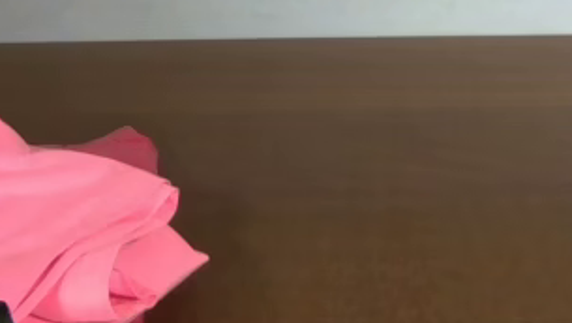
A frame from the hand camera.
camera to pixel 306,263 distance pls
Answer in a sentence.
In this image, the depth of pixel 306,263 is roughly 13.8 in.
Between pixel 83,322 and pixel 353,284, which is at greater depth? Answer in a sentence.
From the camera's viewpoint, the farther of pixel 83,322 and pixel 353,284 is pixel 353,284.
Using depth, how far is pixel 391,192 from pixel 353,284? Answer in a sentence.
Measured in 3D, the distance from pixel 391,192 to pixel 353,284 is 3.4 in.
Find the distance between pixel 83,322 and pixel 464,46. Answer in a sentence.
Pixel 83,322 and pixel 464,46 are 18.3 in apart.
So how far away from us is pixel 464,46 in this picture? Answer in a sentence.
The range from the camera to pixel 464,46 is 23.2 in.
